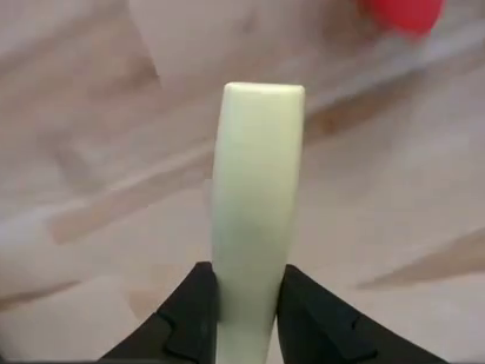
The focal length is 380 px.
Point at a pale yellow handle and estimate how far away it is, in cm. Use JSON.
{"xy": [258, 187], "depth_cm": 8.6}
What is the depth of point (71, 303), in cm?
25.0
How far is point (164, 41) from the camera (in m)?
0.191
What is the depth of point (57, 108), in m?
0.207
